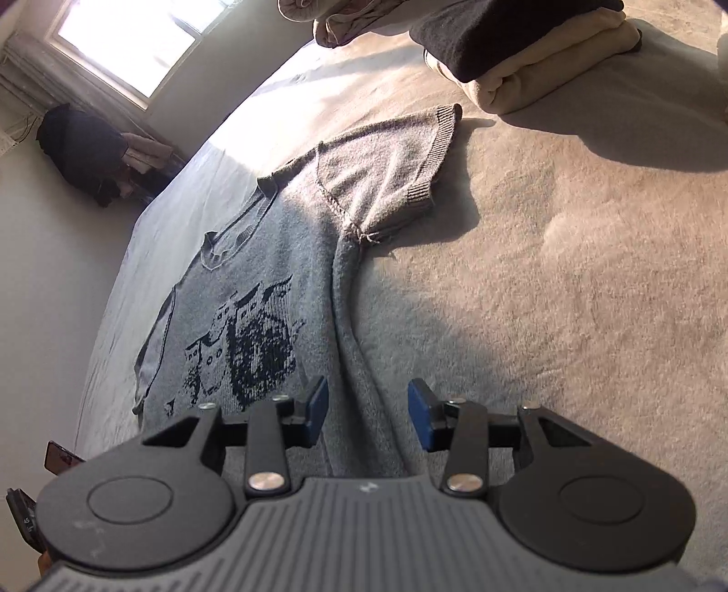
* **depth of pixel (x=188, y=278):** 50.0 cm.
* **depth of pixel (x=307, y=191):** 36.3 cm.
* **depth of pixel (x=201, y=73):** 178.4 cm.
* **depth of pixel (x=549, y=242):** 16.9 cm.
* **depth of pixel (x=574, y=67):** 18.8 cm.
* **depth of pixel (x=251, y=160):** 59.9 cm.
